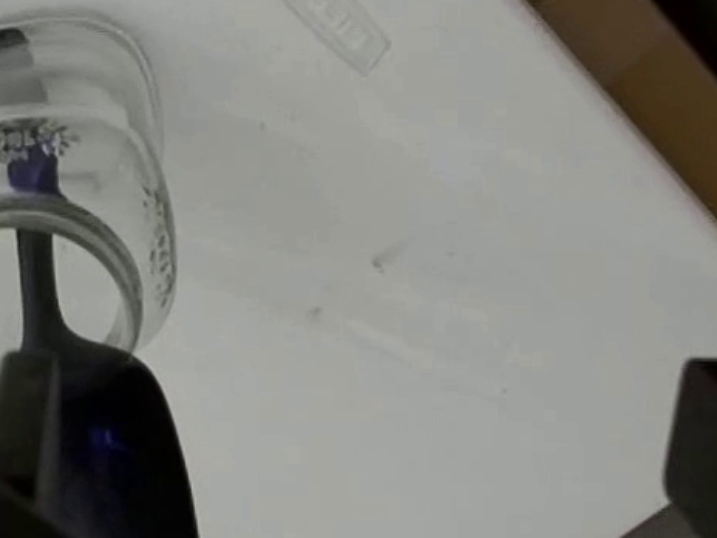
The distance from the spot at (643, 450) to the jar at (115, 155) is 0.34 m.
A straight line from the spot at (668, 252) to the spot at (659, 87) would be 0.07 m long.
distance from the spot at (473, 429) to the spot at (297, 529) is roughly 0.10 m
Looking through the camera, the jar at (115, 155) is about 0.30 m away.
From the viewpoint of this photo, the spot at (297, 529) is 0.54 m away.
